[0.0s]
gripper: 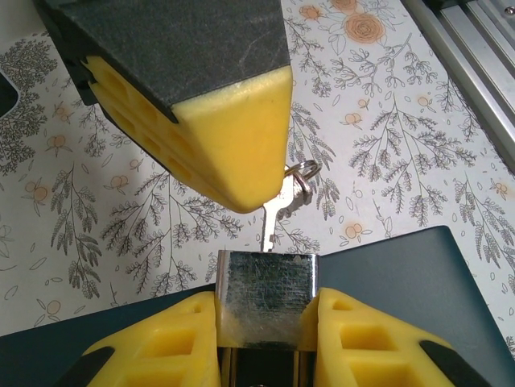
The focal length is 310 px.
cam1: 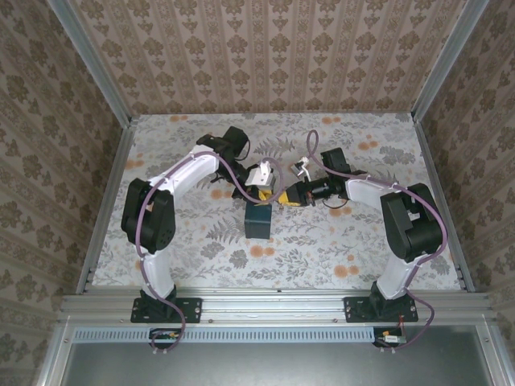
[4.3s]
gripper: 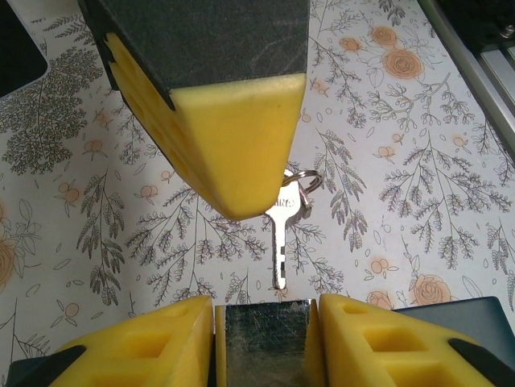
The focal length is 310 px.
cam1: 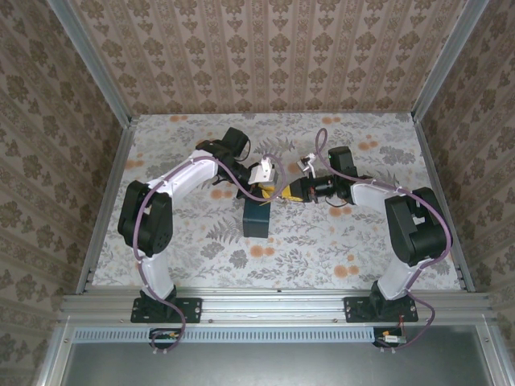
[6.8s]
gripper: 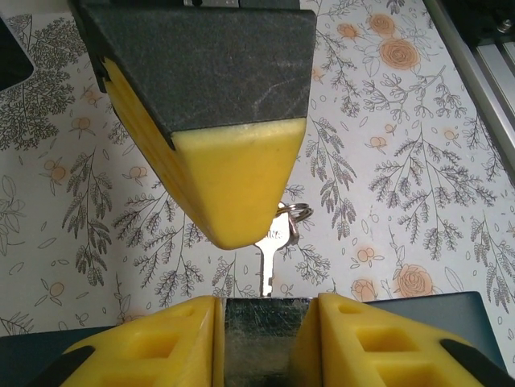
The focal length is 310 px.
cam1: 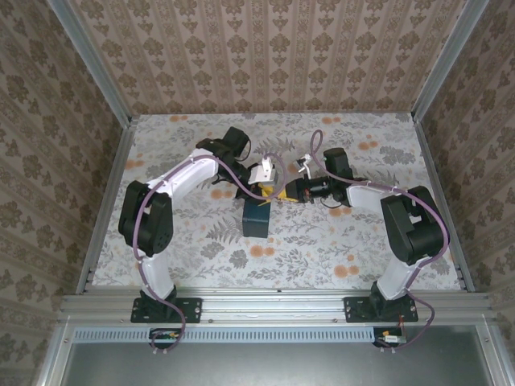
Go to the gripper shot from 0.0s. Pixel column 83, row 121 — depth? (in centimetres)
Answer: 27.0 centimetres.
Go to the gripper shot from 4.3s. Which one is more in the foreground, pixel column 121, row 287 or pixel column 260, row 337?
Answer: Pixel column 260, row 337.
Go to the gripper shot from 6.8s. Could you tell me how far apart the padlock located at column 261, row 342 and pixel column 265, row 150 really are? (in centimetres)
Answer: 5.0 centimetres.
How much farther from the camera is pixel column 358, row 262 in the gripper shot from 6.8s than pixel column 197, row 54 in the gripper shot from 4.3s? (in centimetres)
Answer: 16.5 centimetres.
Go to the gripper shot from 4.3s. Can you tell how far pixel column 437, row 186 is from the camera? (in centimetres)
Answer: 25.7 centimetres.
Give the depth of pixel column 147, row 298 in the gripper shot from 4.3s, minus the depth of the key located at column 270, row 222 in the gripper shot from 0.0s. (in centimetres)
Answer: 12.0 centimetres.
